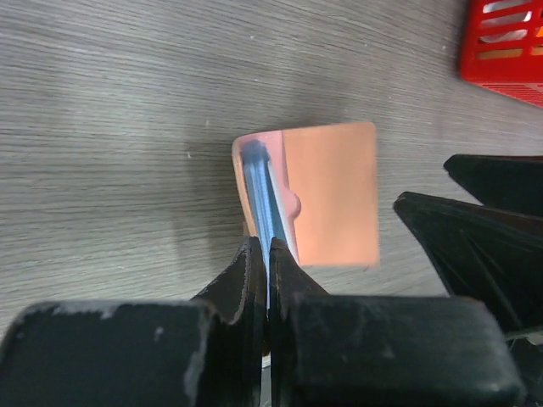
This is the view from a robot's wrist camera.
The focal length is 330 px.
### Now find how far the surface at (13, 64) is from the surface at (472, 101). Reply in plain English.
The surface at (472, 101) and the surface at (13, 64) sit about 0.410 meters from each other.

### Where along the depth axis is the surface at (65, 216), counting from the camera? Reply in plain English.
The surface at (65, 216) appears at a camera distance of 0.173 meters.

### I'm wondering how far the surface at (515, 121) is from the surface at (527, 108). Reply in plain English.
The vector from the surface at (527, 108) to the surface at (515, 121) has a length of 0.033 meters.

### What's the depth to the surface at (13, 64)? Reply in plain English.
As far as I can tell, the surface at (13, 64) is 0.149 meters from the camera.

